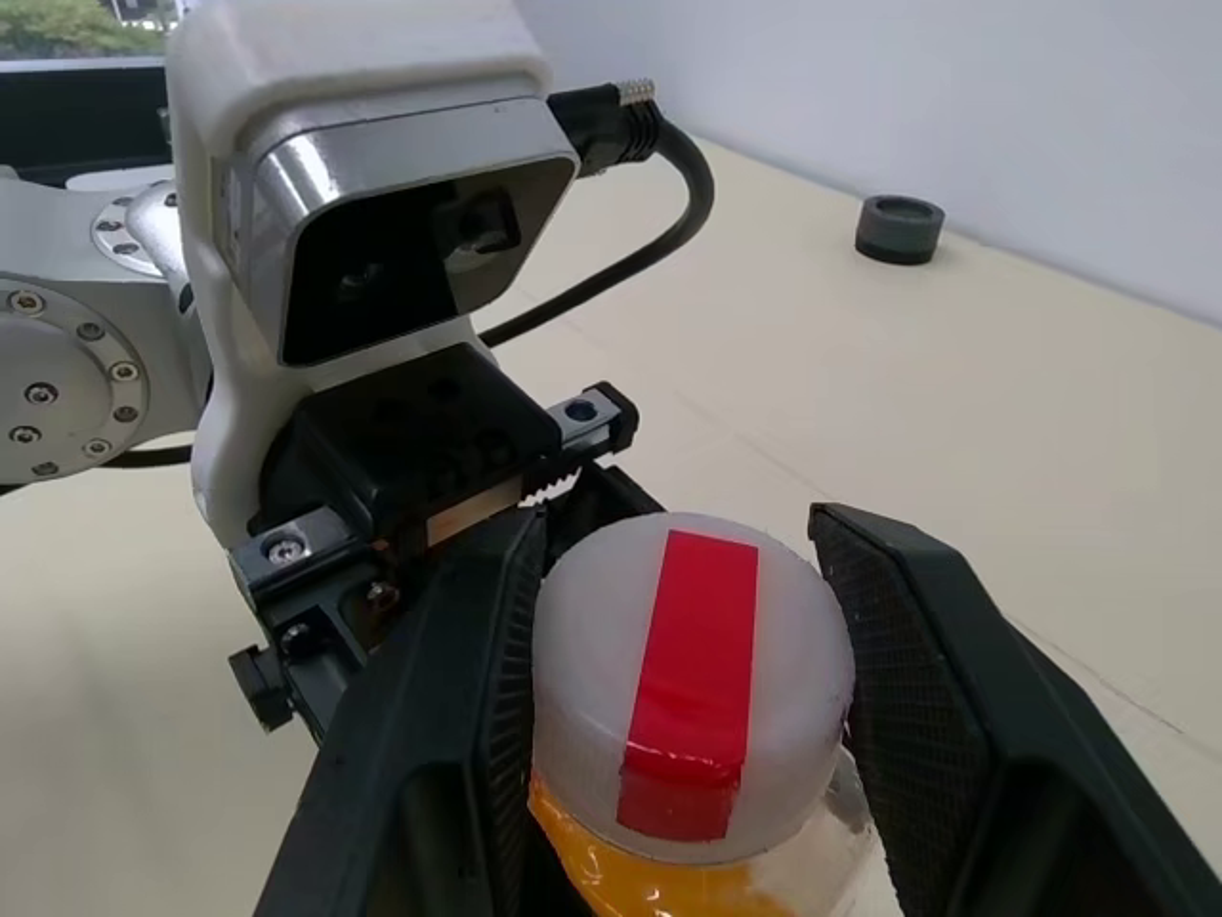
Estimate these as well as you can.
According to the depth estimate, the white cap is 3 inches from the camera.
